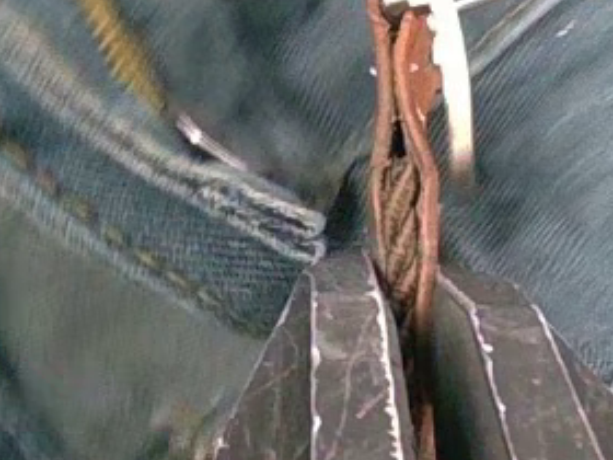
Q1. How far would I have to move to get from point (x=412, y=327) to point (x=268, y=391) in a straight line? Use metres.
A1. Roughly 0.021 metres in a straight line.

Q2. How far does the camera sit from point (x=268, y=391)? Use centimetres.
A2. Somewhere near 7.2 centimetres.

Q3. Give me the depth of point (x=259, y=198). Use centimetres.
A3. Close to 11.2 centimetres.

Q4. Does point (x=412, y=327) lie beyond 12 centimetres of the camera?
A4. no

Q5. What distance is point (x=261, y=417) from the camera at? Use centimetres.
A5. Its depth is about 7.0 centimetres.

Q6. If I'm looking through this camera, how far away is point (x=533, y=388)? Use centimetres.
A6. Somewhere near 7.0 centimetres.

